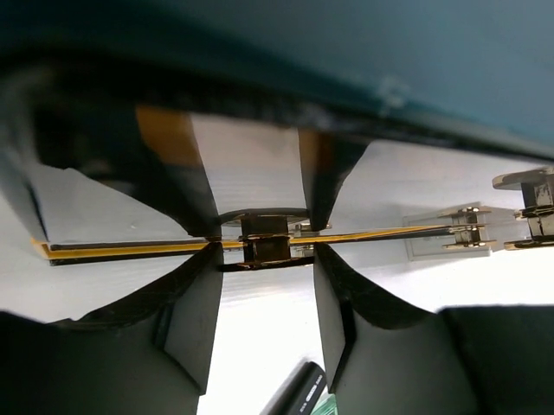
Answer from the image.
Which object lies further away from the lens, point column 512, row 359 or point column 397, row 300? point column 397, row 300
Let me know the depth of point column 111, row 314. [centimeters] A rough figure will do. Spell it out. seven centimetres
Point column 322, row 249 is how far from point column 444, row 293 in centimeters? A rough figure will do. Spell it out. thirty-four centimetres
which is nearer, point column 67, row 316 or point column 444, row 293 point column 67, row 316
